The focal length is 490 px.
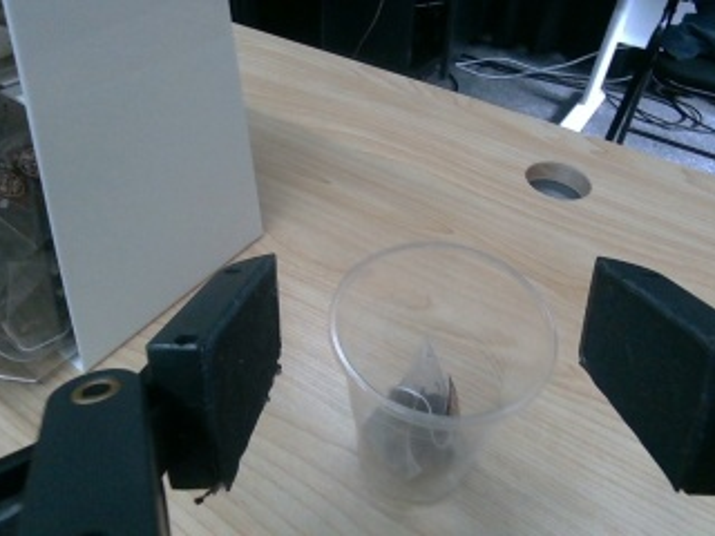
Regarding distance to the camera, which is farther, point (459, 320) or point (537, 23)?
point (537, 23)

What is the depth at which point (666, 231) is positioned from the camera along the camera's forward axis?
1.060ft

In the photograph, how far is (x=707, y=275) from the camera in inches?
11.57

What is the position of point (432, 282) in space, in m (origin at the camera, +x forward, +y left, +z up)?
(0.175, -0.027, -0.005)

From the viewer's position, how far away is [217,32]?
0.720ft

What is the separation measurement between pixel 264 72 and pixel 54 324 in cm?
34.3

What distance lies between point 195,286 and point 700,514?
0.879 feet

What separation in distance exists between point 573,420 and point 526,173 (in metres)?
0.21

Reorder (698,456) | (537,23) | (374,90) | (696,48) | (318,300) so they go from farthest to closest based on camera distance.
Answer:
(537,23), (696,48), (374,90), (318,300), (698,456)

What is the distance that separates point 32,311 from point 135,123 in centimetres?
9.3

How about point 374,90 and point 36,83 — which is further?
point 374,90

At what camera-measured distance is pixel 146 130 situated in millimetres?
211

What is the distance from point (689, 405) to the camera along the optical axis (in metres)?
0.07

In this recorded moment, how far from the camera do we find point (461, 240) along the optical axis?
31.5 centimetres

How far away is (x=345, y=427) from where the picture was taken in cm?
22.3

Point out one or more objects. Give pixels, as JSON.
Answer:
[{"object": "clear plastic cup", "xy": [445, 369]}]

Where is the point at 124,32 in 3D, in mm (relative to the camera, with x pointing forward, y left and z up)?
(185, 87, 88)

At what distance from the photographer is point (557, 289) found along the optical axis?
11.22 inches
